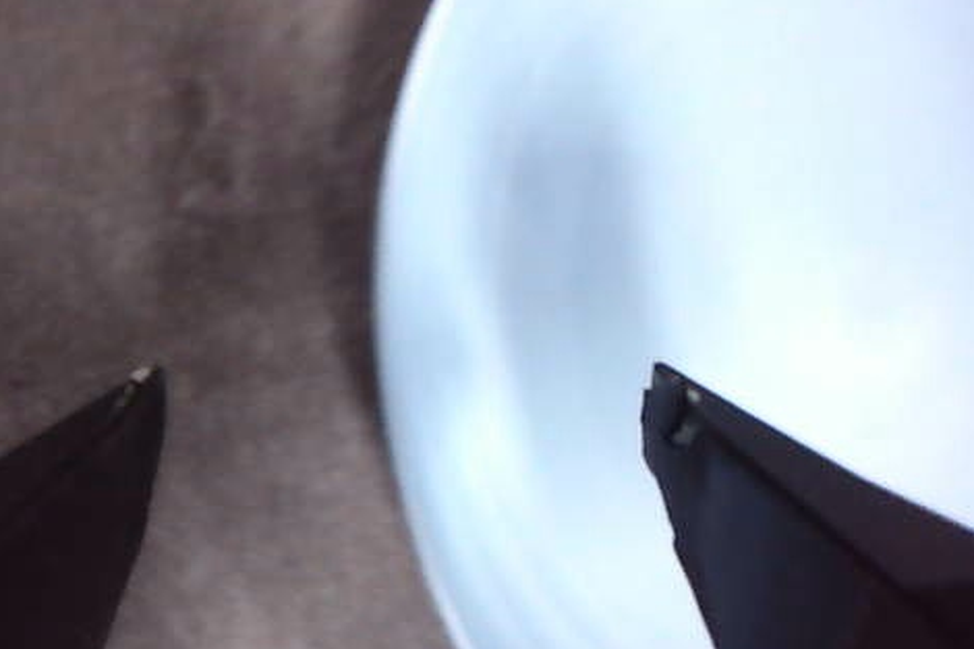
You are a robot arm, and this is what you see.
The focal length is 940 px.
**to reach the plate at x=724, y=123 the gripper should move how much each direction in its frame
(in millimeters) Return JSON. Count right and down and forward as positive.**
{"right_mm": 59, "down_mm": -25, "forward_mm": 55}

